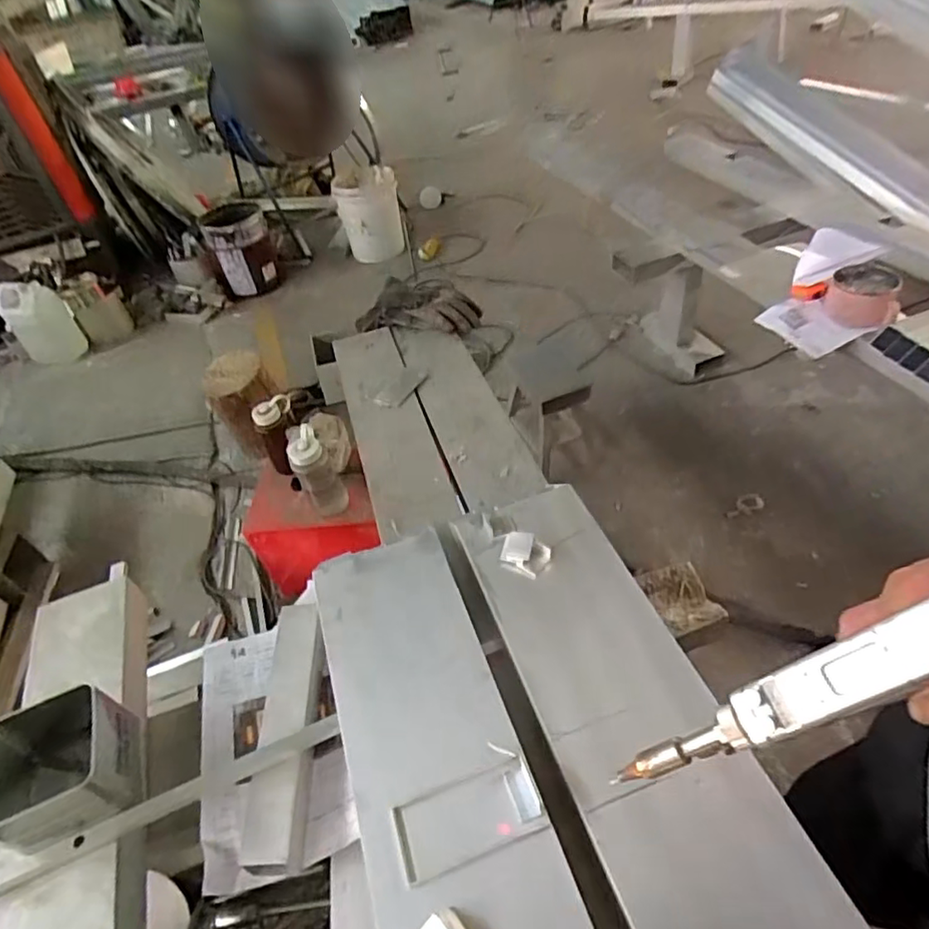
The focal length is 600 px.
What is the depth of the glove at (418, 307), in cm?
124.8
